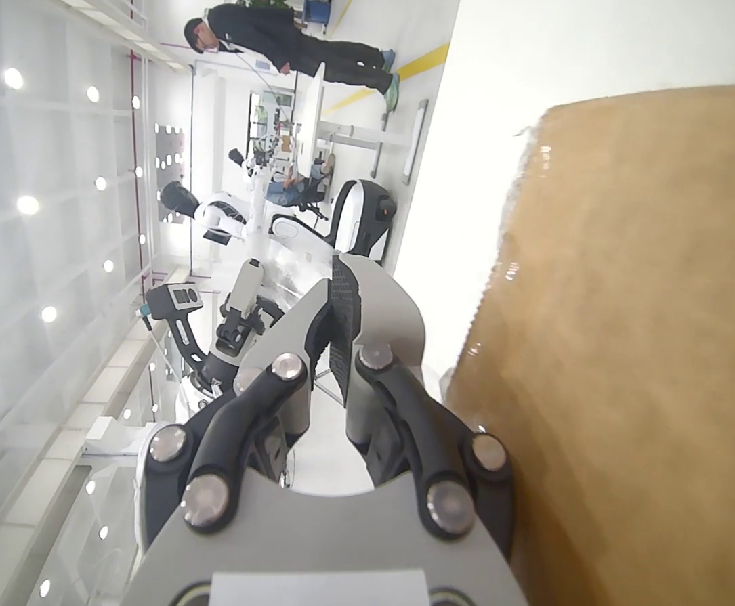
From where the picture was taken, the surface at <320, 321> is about 4.2 in away.
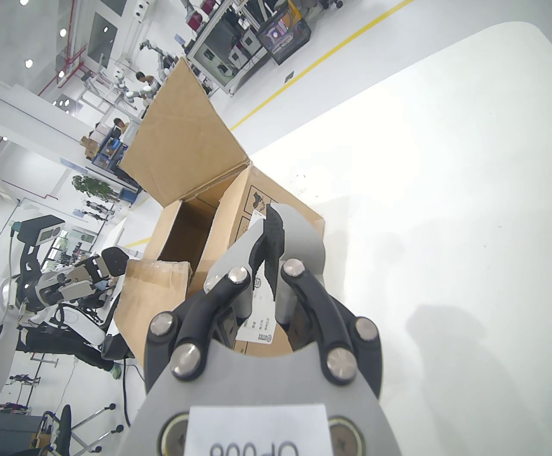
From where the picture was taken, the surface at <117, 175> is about 197.3 in away.
